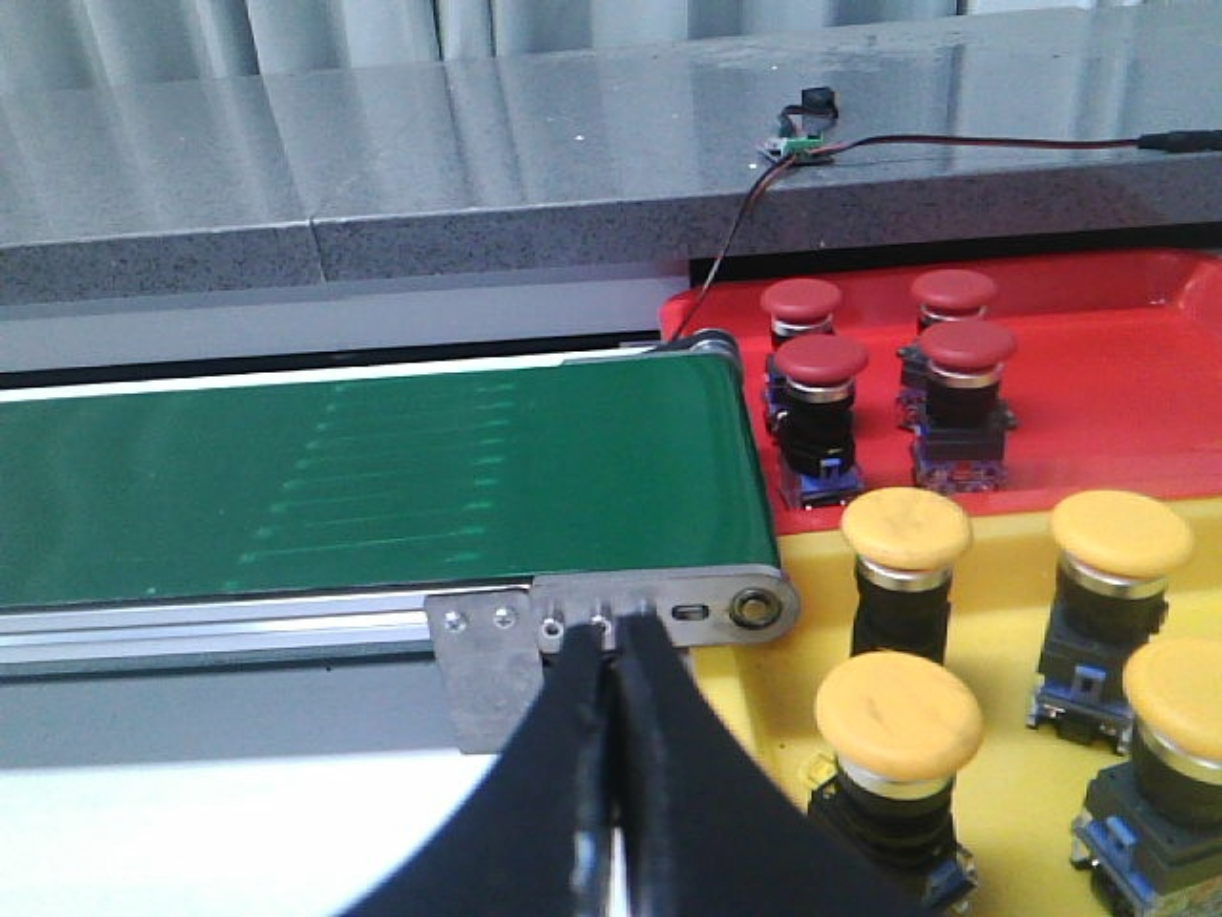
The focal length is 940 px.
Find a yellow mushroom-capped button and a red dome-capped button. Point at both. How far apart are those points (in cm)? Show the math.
Yellow mushroom-capped button: pixel (892, 715), depth ≈ 22.2 cm
Red dome-capped button: pixel (816, 362), depth ≈ 38.4 cm
Gap across the image ≈ 9.8 cm
Depth gap = 38.4 - 22.2 = 16.2 cm
Straight-line distance = √(gap across the image² + depth gap²) = √(9.8² + 16.2²) = 18.9 cm
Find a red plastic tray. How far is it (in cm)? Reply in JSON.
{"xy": [1114, 373], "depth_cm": 50.6}
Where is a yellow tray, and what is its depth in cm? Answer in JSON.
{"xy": [1020, 793], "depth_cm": 28.8}
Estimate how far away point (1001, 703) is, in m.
0.32
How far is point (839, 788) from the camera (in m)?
0.23
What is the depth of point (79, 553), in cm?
32.4
